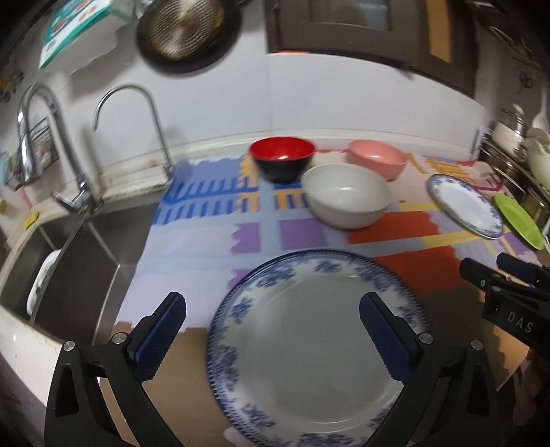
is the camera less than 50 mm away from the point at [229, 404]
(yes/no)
no
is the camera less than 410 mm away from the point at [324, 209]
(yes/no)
yes
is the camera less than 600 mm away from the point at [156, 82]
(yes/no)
yes
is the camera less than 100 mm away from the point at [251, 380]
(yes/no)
no
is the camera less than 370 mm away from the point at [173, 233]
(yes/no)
yes
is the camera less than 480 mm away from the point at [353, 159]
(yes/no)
yes
